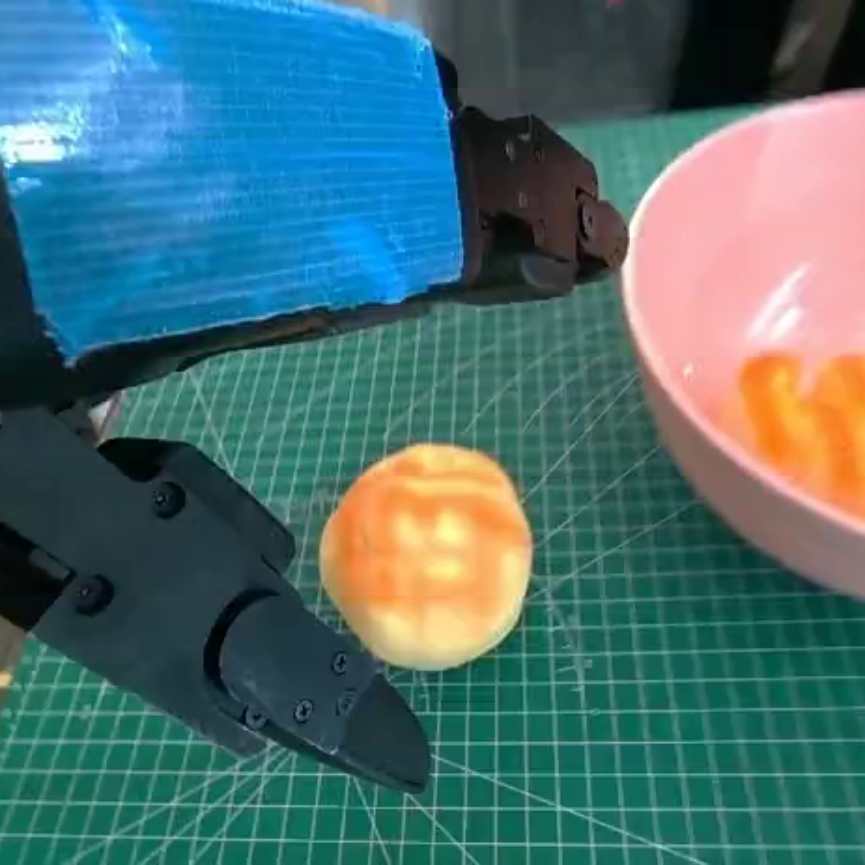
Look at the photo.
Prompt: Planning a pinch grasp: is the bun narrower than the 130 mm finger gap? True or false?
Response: True.

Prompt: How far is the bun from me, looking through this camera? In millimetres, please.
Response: 235 mm.

